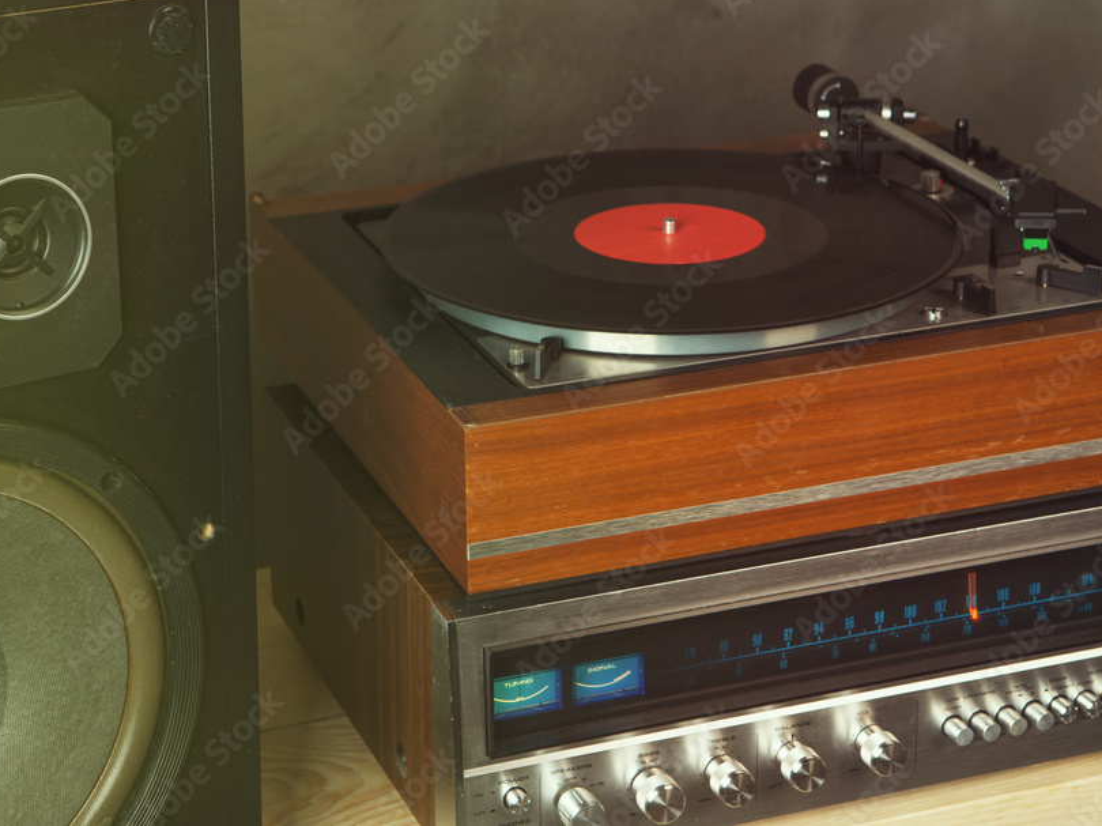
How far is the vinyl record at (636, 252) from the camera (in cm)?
129.6
